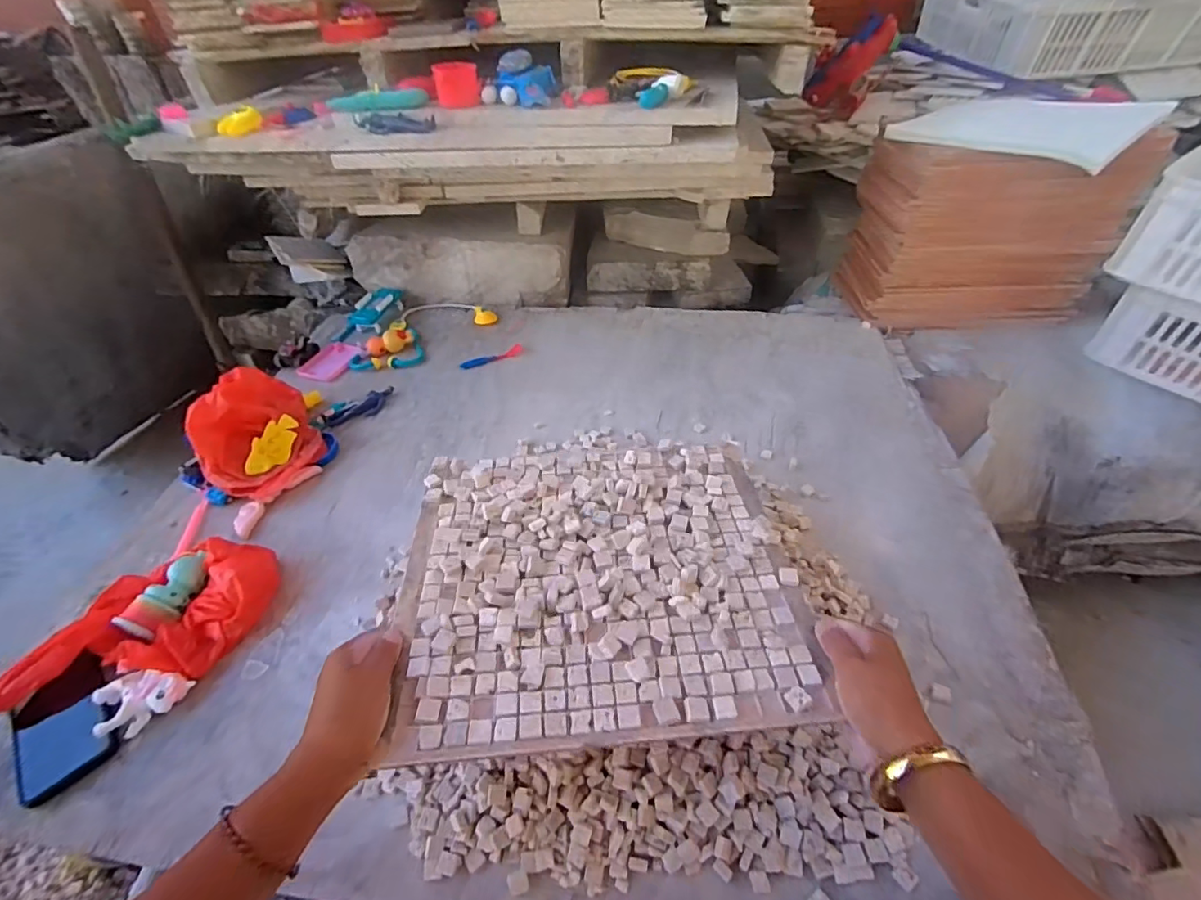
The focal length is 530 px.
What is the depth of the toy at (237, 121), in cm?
87.9
